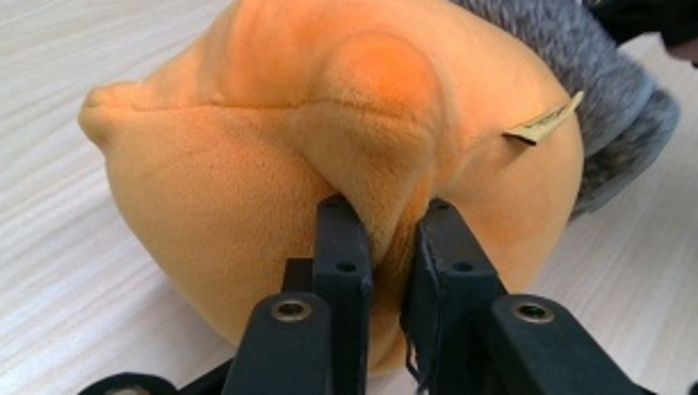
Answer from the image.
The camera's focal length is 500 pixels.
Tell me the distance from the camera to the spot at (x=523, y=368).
6 cm
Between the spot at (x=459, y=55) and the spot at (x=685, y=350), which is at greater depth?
the spot at (x=685, y=350)
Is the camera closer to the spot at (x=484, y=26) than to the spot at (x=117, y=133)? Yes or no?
no
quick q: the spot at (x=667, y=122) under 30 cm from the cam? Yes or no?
yes
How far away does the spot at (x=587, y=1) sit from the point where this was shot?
17 cm
